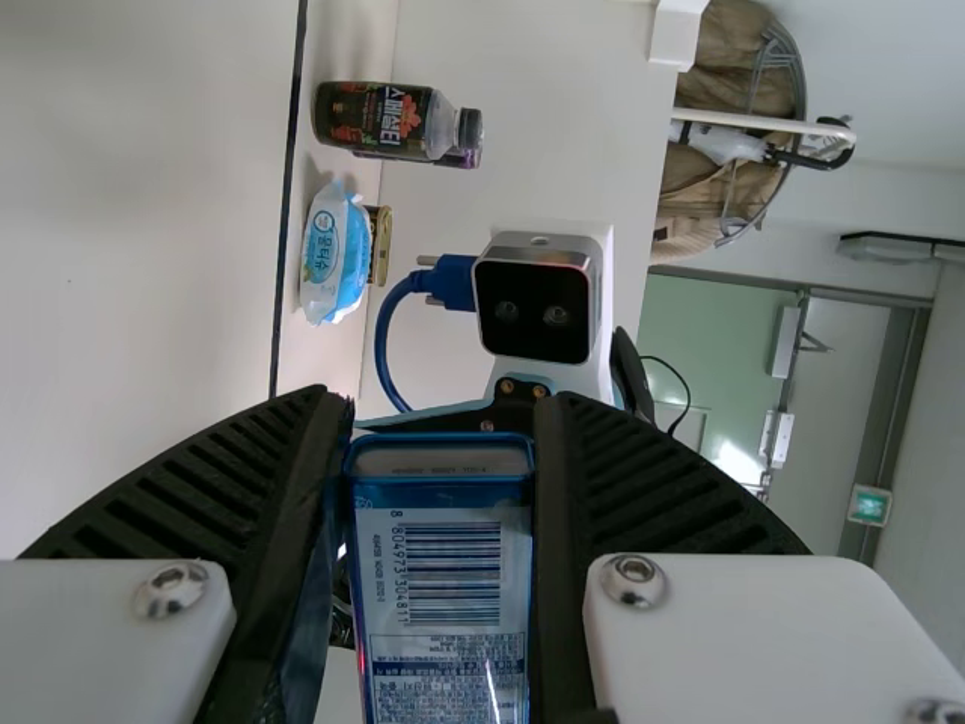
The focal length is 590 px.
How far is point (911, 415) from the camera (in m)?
2.56
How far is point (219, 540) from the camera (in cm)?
7.8
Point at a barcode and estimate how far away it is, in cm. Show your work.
Location: (454, 558)
Edge pixels: (407, 575), (500, 573)
Span in the image = √((500 − 407)² + (575 − 573)²) = 93 px
Actual span ≈ 1.7 cm
Distance from the camera = focal length × actual span / span in the image = 590 × 1.7 / 93 = 10.8 cm
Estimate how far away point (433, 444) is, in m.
0.11
